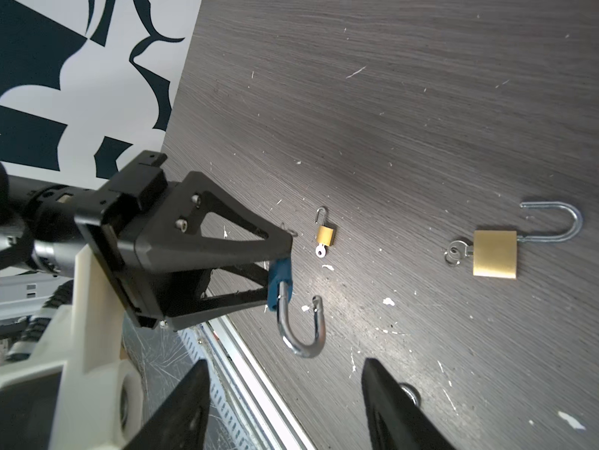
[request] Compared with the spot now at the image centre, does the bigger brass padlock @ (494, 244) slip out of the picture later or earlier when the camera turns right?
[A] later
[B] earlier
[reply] A
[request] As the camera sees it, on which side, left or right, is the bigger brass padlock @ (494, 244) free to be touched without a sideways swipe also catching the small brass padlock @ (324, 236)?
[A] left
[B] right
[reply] B
